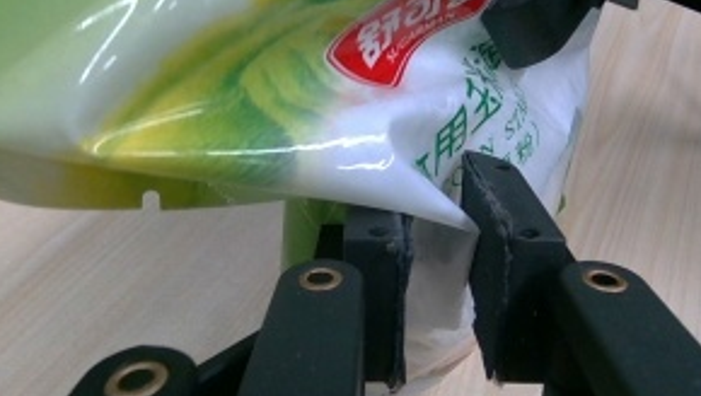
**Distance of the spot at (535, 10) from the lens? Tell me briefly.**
About 9 cm from the camera.

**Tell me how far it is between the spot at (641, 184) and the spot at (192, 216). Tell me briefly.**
Best guess: 20 cm.

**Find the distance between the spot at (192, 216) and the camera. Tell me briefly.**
Somewhere near 20 cm.

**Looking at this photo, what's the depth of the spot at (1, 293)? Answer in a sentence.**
I'd estimate 18 cm.

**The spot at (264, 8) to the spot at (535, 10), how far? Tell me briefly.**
5 cm

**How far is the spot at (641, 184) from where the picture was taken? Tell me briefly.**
Estimated at 24 cm.

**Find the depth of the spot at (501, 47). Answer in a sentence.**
The spot at (501, 47) sits about 9 cm away.

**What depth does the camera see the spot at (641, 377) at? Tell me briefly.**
Looks like 5 cm.

